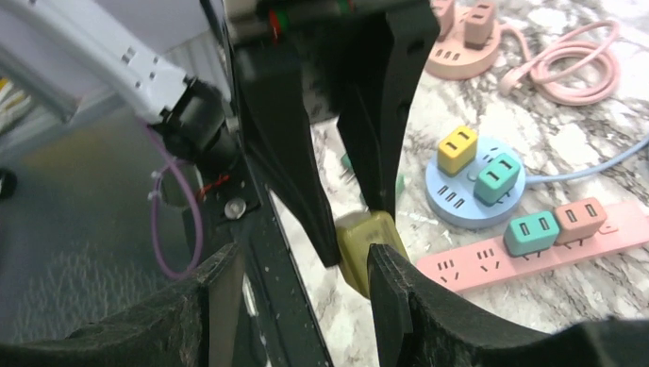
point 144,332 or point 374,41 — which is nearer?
point 144,332

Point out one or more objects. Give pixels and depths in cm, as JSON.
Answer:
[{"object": "pink strip", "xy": [536, 265], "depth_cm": 40.3}]

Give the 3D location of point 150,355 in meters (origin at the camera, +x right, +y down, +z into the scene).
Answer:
(-0.028, 0.028, 0.065)

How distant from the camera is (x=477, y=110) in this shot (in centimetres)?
53.5

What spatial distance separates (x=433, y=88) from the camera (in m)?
0.570

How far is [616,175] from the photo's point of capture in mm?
451

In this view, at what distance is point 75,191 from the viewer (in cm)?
65.2

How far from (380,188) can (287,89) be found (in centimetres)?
7.7

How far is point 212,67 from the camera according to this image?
708mm

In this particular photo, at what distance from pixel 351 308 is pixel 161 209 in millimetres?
312

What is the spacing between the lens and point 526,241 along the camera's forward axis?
37.3 centimetres

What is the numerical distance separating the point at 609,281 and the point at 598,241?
0.045 meters

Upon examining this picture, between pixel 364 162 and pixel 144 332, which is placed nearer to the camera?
pixel 144 332

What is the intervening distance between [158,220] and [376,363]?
35.9 centimetres

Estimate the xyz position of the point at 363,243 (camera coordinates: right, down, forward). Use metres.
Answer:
(0.019, 0.029, 0.194)

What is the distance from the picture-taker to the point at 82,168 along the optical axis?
673 millimetres

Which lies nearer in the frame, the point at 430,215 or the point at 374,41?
the point at 374,41

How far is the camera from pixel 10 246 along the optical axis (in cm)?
63.3
